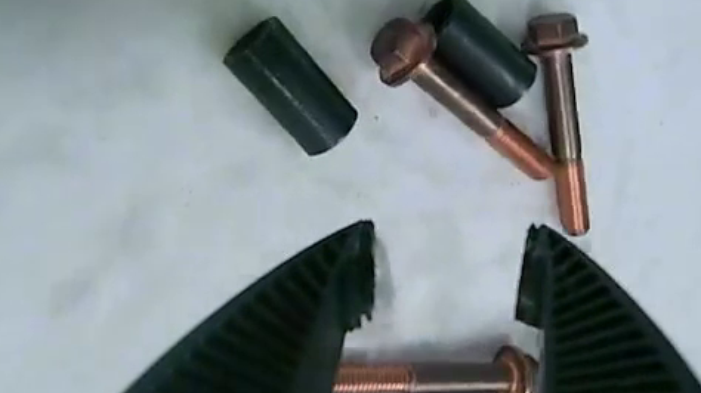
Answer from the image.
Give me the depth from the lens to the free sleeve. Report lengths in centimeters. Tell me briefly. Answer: Around 16.7 centimetres.
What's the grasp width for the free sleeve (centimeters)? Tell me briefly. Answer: Something like 1.7 centimetres.
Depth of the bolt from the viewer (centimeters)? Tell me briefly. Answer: It's about 21.1 centimetres away.
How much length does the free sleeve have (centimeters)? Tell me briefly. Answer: 3.7 centimetres or so.
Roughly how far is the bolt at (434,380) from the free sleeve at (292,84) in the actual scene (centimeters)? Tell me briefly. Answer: Around 10.7 centimetres.
